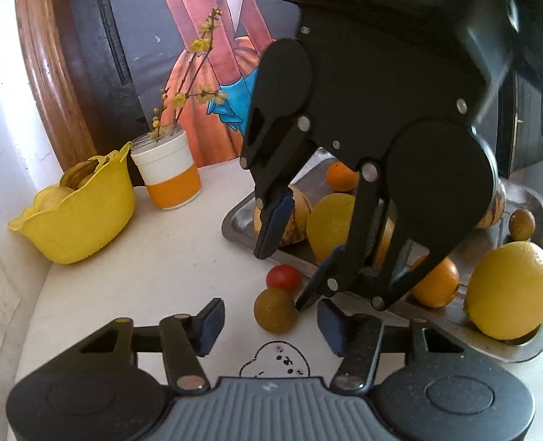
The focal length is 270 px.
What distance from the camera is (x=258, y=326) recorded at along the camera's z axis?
0.549ft

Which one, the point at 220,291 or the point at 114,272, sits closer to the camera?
the point at 220,291

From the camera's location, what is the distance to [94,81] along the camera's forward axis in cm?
48.5

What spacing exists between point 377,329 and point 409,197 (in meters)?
0.049

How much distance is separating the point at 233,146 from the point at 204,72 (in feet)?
0.751

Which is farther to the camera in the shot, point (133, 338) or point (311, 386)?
point (133, 338)

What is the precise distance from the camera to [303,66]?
0.102 metres

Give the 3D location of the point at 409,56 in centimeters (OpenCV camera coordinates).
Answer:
(4.3, -5.3, 6.6)

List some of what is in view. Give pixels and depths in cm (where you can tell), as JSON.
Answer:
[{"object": "yellow bowl", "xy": [82, 219], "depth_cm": 25.5}, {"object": "lemon", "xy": [510, 290]}, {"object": "striped melon", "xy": [297, 219]}, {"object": "brown round fruit", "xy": [276, 310], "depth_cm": 15.4}, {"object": "red tomato", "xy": [284, 277], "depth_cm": 17.6}, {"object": "metal tray", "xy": [515, 352]}]

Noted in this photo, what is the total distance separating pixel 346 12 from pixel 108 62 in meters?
0.664

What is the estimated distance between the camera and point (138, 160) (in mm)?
313

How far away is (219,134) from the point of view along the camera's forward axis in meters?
0.702

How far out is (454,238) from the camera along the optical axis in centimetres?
7.5

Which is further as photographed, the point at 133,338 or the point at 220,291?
the point at 220,291

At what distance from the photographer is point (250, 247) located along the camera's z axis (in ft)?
0.733

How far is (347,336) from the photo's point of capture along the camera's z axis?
10.0 centimetres

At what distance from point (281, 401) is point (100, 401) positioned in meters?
0.040

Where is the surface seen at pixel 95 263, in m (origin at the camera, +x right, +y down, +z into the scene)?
(-0.221, 0.050, 0.285)
